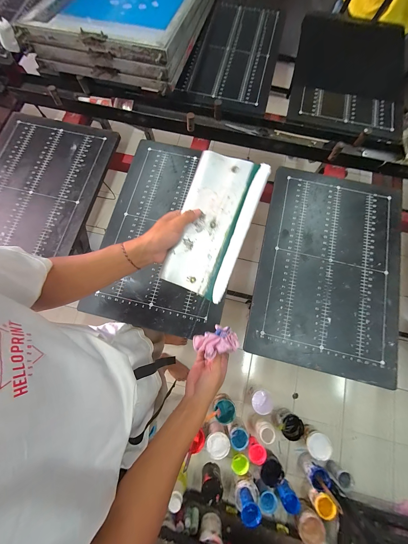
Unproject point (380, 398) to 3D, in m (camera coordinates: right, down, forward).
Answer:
(1.058, 0.762, 1.208)

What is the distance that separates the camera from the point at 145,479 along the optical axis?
31.7 cm

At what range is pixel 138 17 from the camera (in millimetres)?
684

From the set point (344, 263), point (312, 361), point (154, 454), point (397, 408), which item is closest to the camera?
point (154, 454)

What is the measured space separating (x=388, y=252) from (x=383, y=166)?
27.8 centimetres

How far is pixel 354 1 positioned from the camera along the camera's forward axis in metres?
0.790

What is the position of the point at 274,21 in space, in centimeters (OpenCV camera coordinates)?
(26.3, -93.8, 75.2)

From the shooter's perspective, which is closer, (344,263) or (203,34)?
(344,263)

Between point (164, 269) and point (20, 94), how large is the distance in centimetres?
89.3

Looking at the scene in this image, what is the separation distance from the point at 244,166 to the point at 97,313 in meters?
0.514

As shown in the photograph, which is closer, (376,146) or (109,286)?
(109,286)

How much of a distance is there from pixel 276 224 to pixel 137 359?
52.6cm

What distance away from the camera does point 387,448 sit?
1074 mm

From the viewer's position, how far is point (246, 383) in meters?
1.215

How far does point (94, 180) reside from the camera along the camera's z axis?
2.132ft

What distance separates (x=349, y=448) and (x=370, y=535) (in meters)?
0.335

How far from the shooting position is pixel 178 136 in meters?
0.696

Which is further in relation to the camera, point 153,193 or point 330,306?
point 153,193

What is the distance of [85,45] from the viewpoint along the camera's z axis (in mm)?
575

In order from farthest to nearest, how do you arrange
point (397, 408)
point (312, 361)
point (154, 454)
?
point (397, 408) → point (312, 361) → point (154, 454)

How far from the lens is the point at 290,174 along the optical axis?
639mm

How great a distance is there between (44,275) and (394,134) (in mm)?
1048

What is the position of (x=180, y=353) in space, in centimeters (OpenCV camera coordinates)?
(-14.8, 50.3, 124.0)
